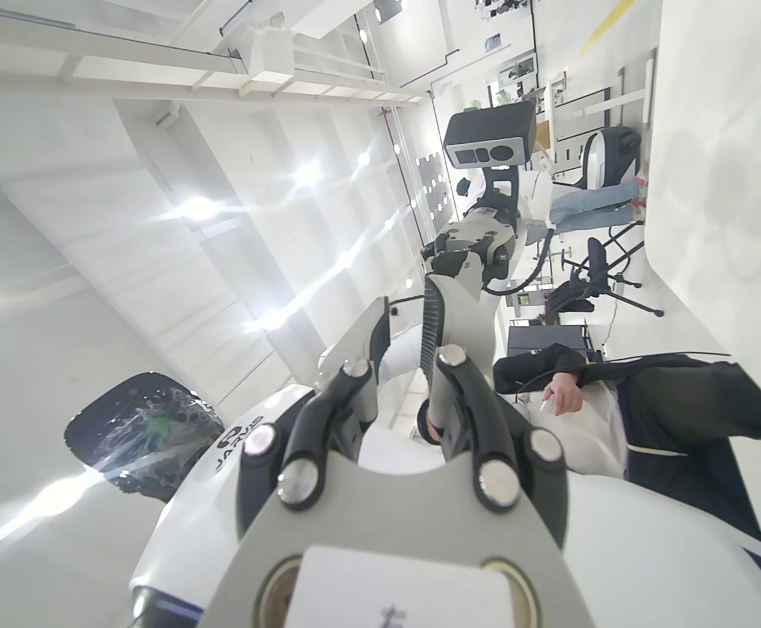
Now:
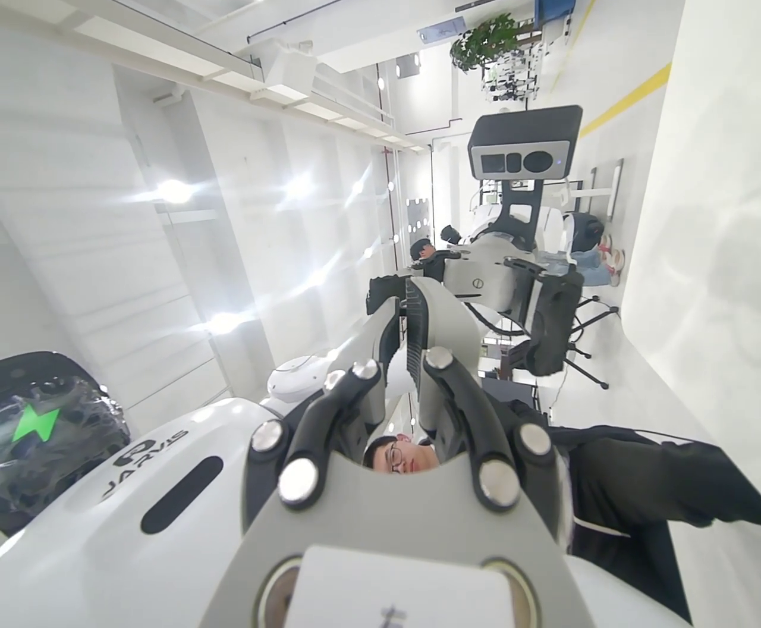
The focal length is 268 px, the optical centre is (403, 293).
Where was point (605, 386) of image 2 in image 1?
[660, 314]
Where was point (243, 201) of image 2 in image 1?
[260, 202]
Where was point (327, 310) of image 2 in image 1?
[361, 289]
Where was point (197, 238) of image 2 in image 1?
[231, 247]
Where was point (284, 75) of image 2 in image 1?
[264, 59]
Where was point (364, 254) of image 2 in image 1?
[384, 227]
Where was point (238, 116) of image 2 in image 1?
[233, 118]
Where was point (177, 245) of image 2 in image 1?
[216, 258]
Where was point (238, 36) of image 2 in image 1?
[211, 31]
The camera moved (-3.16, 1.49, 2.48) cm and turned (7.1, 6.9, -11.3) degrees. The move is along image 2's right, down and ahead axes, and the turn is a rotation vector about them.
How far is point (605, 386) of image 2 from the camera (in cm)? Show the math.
Match in image 1: (660, 314)
Lens distortion: small
Without the rotation = (660, 314) rotated by (-7.1, -6.9, 11.3) degrees = (599, 388)
Shift in x = 599 - 605 = -6 px, too small to triangulate
Depth ≈ 211.1 cm
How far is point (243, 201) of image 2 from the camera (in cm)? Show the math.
Match in image 1: (260, 202)
Lens distortion: small
Without the rotation = (260, 202) rotated by (-7.1, -6.9, 11.3) degrees = (241, 203)
Shift in x = 241 - 243 = -2 px, too small to triangulate
Depth ≈ 408.3 cm
